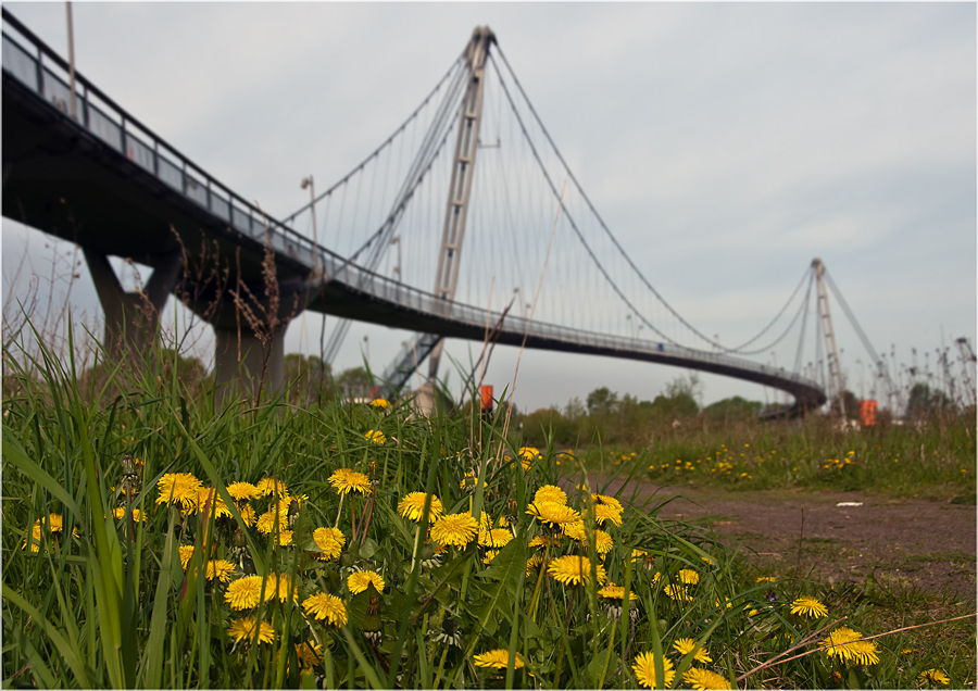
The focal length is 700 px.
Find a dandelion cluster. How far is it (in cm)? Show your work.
Position in the image: (849, 646)
Opposite edges: (823, 639), (878, 656)
Apparent size = sqrt((878 - 823)^2 + (656 - 639)^2) = 58 px
Physical size: about 4.1 cm
Depth = focal length * physical size / apparent size = 700 * 4.1 / 58 = 49.5 cm
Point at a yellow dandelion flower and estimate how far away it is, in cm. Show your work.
Position in the image: (574, 569)
Opposite edges: (547, 567), (606, 574)
Apparent size = sqrt((606 - 547)^2 + (574 - 567)^2) = 59 px
Physical size: about 4.1 cm
Depth = focal length * physical size / apparent size = 700 * 4.1 / 59 = 48.6 cm
